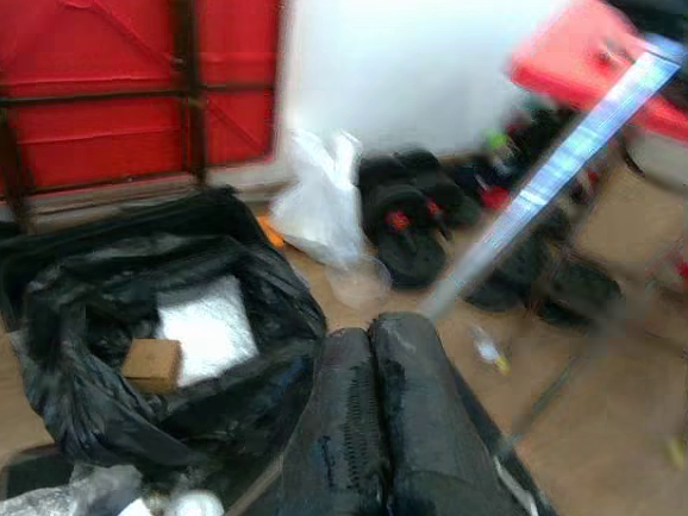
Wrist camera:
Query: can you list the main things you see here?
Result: a bin lined with a black bag, a plastic bag, sandals and other footwear, a red door, a clear cup, gripper fingers
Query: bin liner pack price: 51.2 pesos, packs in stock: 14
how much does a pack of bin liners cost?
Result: a pack of bin liners costs 51.2 pesos.
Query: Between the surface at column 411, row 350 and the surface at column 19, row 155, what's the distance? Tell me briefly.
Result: About 107.2 centimeters.
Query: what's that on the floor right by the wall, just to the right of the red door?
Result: it's a white plastic bag.
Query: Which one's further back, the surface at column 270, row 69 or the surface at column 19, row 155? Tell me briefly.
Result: My answer is the surface at column 270, row 69.
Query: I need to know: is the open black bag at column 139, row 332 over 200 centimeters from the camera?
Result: Nope.
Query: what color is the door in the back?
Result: it's red with dark bars across it.
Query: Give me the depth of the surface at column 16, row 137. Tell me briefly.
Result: I'd say 89.8 centimeters.
